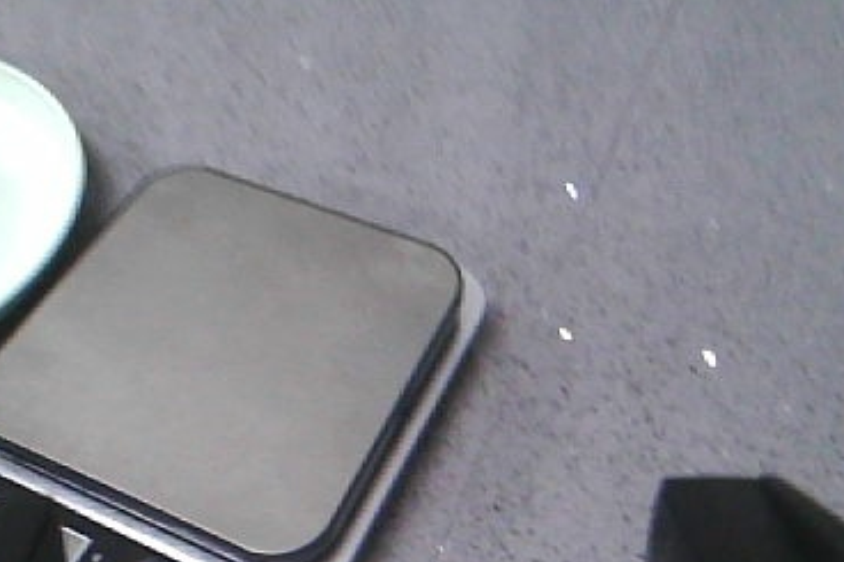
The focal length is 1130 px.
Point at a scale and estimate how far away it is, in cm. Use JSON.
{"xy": [223, 386], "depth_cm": 38.2}
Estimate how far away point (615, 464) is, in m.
0.400
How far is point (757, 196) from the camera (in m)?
0.491
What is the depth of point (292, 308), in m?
0.403
